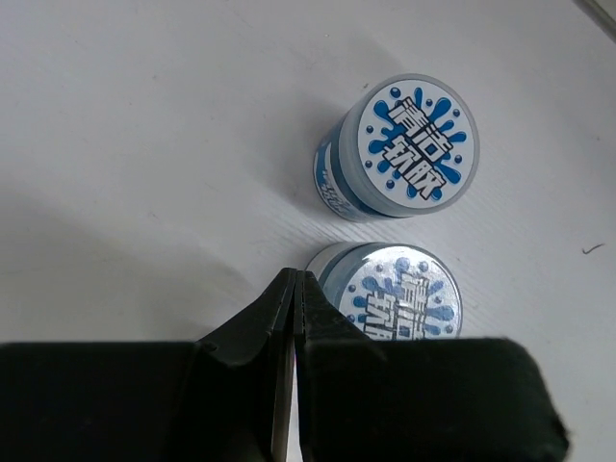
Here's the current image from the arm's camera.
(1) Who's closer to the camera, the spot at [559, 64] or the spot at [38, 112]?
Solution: spot at [38, 112]
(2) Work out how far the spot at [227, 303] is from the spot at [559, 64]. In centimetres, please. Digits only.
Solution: 28.7
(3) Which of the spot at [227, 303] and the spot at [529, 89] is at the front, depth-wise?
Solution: spot at [227, 303]
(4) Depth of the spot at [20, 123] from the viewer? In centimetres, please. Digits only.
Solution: 19.4
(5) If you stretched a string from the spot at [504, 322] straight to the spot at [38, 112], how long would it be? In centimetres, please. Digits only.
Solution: 31.0
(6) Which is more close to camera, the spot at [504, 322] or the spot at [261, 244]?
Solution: spot at [261, 244]
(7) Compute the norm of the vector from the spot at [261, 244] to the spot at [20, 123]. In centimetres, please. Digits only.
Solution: 14.1
